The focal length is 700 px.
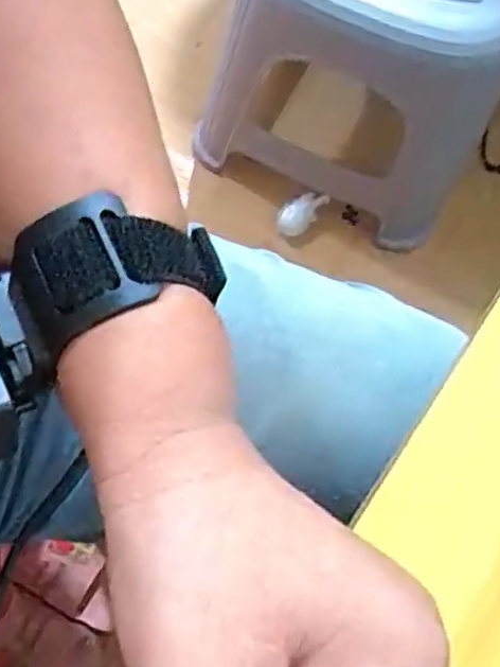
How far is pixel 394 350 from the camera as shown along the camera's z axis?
1.148 feet

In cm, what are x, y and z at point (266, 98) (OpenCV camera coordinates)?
(1.8, -28.7, 85.1)

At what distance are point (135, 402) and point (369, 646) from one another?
75mm

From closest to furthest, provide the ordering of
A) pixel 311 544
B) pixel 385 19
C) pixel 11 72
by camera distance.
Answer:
pixel 311 544 → pixel 11 72 → pixel 385 19

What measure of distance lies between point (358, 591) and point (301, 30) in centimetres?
59.2

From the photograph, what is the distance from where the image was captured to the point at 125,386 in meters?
0.177

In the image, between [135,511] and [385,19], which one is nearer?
[135,511]

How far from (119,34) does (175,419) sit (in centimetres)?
13.0

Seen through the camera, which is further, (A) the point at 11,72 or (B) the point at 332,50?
(B) the point at 332,50

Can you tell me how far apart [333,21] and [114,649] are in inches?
24.55

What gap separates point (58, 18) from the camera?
8.15 inches

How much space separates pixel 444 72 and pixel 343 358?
41.1cm

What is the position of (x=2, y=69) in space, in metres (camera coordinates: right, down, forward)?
(-0.073, -0.078, 0.198)

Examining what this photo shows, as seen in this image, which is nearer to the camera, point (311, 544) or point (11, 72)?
point (311, 544)

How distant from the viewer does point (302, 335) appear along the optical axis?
0.343m

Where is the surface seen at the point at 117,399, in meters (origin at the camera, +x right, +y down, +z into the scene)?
(-0.034, 0.017, 0.177)

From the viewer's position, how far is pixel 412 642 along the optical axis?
0.518 feet

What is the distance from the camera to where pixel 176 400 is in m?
0.180

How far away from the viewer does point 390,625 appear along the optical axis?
0.158 m

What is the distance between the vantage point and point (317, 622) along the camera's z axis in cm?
15.7

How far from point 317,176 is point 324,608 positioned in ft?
2.264

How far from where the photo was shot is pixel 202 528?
16.1 cm

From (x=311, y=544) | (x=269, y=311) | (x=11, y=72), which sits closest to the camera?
(x=311, y=544)
